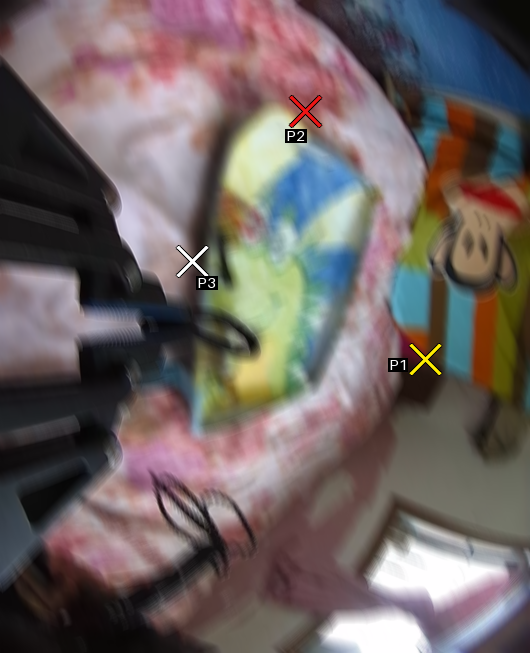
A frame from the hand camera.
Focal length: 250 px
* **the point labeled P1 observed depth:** 116.1 cm
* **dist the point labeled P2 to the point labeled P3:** 23.1 cm
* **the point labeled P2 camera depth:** 21.5 cm
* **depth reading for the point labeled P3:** 21.9 cm
